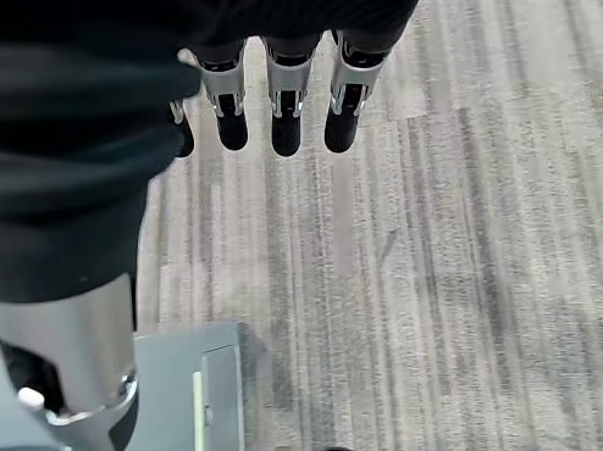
Which is closer: point [309, 330], point [14, 95]?
The nearer one is point [14, 95].
In this picture, how far from the camera is point [490, 373] in cm?
Somewhere near 46.5 cm.
Which sits closer to the camera, point [408, 322] or point [227, 269], in this frame?
Point [408, 322] is the nearer one.
In this picture, how far from the camera is point [482, 215] in cm?
I'd say 50.1 cm.
In three-dimensional space, how far apart are point [408, 322] and point [309, 330] in cm?
~12.9 cm
I need the actual distance from point [490, 373] to point [14, 95], not the on-screen one. (in cm)
Around 52.5 cm, point to point.
Given 30 cm, is point [547, 304] nearer the camera than that?
No.
